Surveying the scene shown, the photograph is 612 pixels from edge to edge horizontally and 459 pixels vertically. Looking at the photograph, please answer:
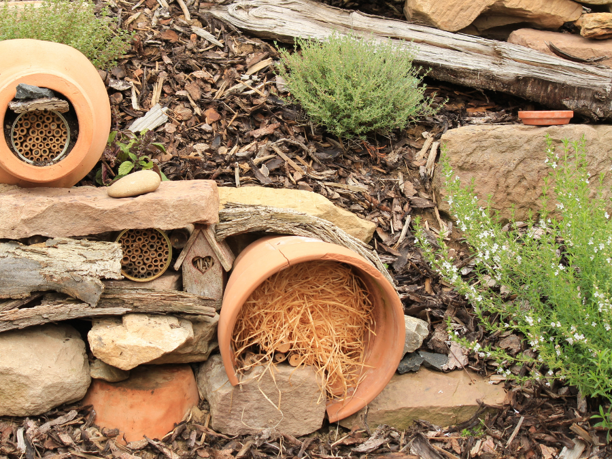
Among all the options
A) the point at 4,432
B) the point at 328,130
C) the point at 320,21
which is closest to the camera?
the point at 4,432

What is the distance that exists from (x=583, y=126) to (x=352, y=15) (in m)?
1.97

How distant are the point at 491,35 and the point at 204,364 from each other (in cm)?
373

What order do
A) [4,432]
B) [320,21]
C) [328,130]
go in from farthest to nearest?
[320,21], [328,130], [4,432]

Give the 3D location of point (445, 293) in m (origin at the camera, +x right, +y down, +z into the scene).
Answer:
(0.80, 0.37, 3.47)

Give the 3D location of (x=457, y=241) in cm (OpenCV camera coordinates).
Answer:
(96, 8, 378)

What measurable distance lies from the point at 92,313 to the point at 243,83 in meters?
2.29

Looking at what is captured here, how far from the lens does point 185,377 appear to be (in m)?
2.91

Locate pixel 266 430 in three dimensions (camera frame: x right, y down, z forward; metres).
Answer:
(-0.19, 0.96, 2.80)

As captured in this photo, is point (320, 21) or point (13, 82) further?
point (320, 21)

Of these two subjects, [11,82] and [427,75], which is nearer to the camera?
[11,82]

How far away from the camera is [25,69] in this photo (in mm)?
2726

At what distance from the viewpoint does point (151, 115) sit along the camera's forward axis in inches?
155

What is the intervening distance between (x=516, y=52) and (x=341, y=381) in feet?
9.64

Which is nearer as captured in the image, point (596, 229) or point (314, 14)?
point (596, 229)

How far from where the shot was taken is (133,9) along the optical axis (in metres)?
4.59

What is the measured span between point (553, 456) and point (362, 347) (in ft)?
3.20

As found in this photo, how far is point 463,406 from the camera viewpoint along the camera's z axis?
2933 mm

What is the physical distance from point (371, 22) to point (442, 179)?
1.66 m

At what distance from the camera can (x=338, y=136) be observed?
4065 millimetres

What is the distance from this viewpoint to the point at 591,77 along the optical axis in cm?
425

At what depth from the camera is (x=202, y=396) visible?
2.94 m

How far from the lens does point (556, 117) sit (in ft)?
13.2
